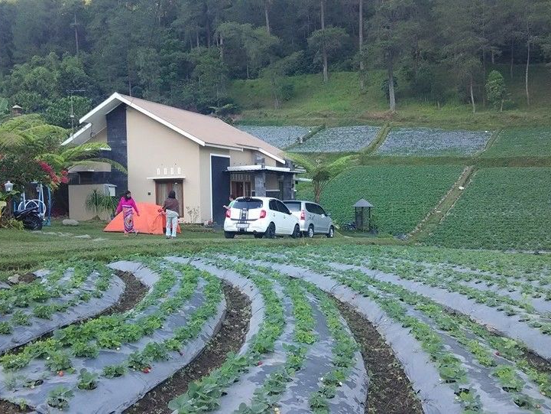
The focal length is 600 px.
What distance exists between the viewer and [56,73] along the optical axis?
66.4m

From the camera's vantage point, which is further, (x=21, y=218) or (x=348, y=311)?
(x=21, y=218)

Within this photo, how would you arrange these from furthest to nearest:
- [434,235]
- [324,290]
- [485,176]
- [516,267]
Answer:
1. [485,176]
2. [434,235]
3. [516,267]
4. [324,290]

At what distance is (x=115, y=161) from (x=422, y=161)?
88.1 ft

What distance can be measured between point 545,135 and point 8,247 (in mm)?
46661

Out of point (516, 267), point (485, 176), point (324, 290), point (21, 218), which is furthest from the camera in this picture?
point (485, 176)

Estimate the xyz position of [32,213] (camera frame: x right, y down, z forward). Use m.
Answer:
(-8.25, 0.21, 20.24)

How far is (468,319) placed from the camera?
30.9ft

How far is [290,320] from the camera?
26.9ft

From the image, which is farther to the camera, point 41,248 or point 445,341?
point 41,248

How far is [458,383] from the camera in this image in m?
5.61

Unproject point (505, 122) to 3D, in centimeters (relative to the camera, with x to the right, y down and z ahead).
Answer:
(2156, -796, 5720)

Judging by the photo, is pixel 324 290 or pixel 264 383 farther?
pixel 324 290

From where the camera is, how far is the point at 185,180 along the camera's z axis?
2627 cm

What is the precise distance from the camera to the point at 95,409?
16.1 ft

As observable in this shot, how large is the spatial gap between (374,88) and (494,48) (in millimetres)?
14532

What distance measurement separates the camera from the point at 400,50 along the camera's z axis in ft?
225

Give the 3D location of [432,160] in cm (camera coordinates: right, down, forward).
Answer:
(1206, -358, 4661)

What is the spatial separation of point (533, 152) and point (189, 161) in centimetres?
2949

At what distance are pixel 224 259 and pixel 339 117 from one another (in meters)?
52.9

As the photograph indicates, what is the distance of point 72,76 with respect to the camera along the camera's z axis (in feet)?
228

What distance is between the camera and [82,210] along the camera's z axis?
27.8 meters

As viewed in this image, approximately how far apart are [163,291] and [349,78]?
72784 mm
